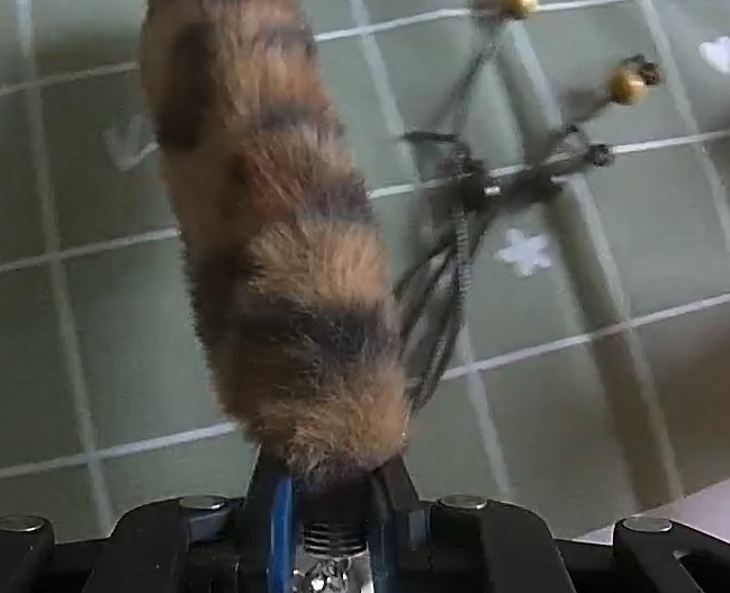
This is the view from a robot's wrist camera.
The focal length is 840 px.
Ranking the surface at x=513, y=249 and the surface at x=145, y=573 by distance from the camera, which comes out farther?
the surface at x=513, y=249

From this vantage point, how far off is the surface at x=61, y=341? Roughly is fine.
20 centimeters

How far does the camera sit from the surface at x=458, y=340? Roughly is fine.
22 centimeters

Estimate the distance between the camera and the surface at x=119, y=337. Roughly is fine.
20 centimeters

